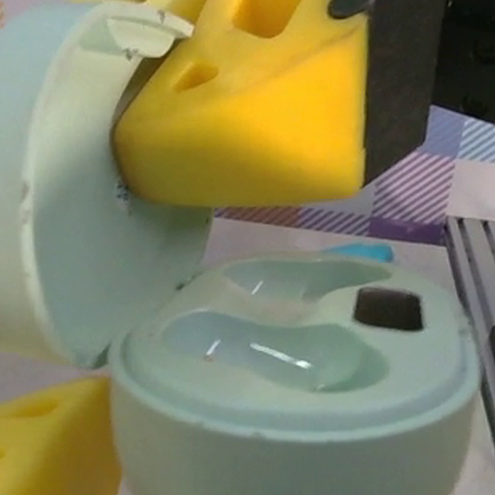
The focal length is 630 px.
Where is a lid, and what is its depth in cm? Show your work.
Pixel: (61, 260)
Opposite edges: (77, 4), (77, 366)
Span in pixels = 366 − 4 = 362 px
Real span ≈ 4.4 cm
Depth = focal length × real span / span in pixels = 630 × 4.4 / 362 = 7.7 cm
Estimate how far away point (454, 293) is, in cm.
60.8
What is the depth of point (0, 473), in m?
0.06
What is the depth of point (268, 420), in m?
0.07
